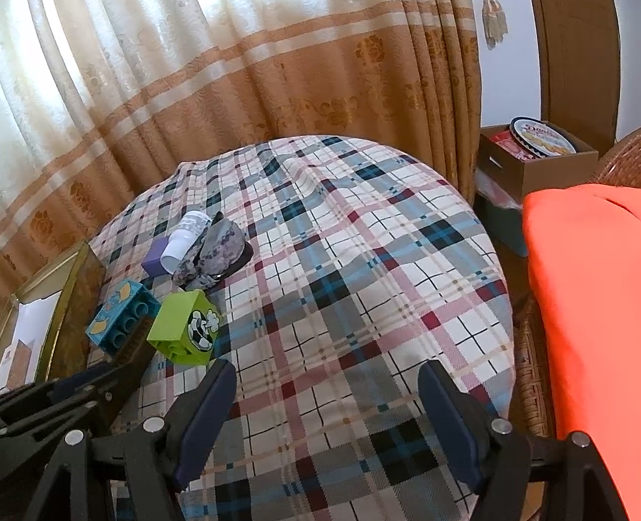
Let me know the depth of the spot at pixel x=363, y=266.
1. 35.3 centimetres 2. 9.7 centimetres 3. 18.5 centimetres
3
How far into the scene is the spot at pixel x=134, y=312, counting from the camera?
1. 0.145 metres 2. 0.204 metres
2
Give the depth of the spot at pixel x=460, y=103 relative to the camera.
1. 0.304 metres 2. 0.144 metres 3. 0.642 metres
3
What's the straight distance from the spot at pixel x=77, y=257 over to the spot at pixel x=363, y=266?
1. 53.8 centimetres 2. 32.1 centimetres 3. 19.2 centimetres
2
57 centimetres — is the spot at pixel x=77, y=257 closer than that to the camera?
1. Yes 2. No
1
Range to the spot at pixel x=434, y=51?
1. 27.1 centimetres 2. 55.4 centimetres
2
